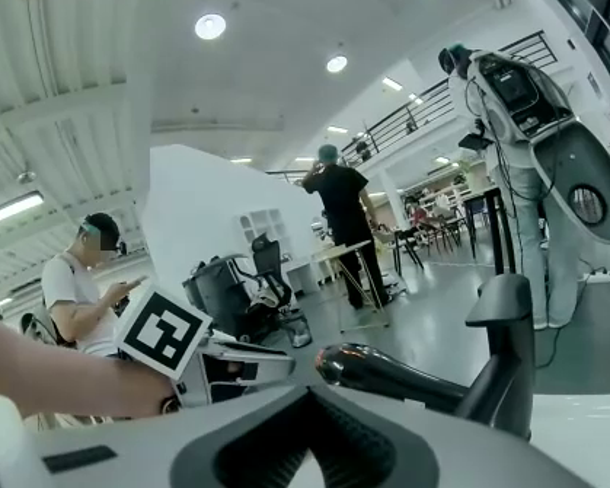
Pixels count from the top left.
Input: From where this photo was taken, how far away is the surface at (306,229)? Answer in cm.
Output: 478
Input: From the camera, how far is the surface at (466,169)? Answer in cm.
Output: 115
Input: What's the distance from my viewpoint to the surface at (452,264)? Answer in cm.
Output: 240
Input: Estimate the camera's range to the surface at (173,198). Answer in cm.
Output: 318
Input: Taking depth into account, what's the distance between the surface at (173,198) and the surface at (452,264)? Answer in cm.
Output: 410
